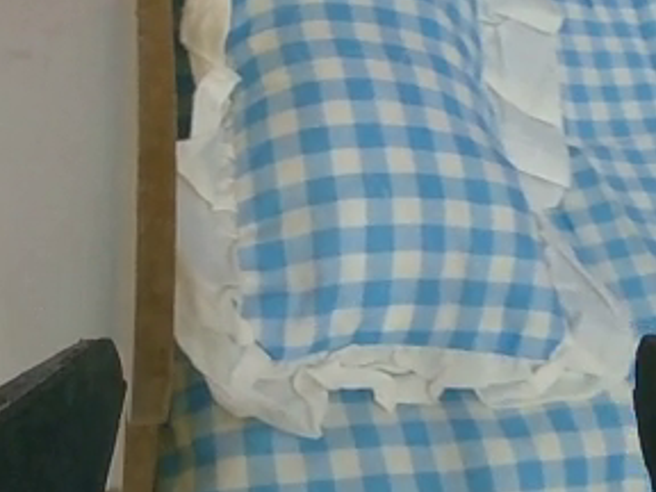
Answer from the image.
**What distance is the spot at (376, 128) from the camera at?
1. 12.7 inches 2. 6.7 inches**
1

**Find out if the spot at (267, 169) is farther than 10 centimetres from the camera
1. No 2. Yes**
2

